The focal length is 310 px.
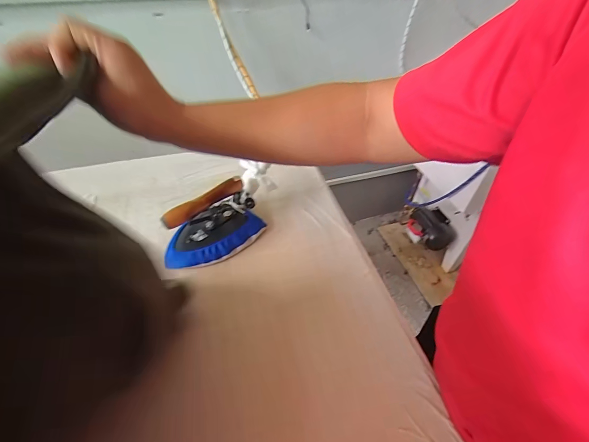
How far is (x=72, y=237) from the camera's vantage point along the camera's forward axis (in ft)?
1.061

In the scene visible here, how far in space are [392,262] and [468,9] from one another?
1.180 m

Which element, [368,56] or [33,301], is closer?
[33,301]

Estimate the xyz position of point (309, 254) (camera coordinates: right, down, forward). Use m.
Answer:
(0.031, 0.069, 0.653)

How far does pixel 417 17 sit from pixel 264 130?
3.573 ft

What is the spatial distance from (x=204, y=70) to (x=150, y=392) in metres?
1.117

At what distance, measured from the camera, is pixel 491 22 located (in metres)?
0.263

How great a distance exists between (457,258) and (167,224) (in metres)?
1.527

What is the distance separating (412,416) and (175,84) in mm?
1332

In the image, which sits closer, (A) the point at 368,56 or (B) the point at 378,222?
(A) the point at 368,56

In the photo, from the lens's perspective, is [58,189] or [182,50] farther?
[182,50]

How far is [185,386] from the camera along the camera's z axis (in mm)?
478

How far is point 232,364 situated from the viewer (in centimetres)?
51.2

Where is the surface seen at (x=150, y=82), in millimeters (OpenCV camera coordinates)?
(-139, -133, 302)

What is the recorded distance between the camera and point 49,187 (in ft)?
1.128

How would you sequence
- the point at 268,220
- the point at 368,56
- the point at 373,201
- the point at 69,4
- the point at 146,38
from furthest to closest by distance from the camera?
the point at 373,201, the point at 368,56, the point at 146,38, the point at 69,4, the point at 268,220

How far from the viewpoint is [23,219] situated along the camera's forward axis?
0.297 metres

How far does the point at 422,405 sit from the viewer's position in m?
0.451

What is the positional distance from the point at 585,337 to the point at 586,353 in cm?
1.1

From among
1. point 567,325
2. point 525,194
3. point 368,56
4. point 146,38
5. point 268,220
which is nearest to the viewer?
point 567,325

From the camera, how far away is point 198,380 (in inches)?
19.18

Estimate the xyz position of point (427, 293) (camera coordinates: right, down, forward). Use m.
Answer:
(0.684, 0.370, 1.614)

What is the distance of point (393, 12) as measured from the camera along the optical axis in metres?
1.138
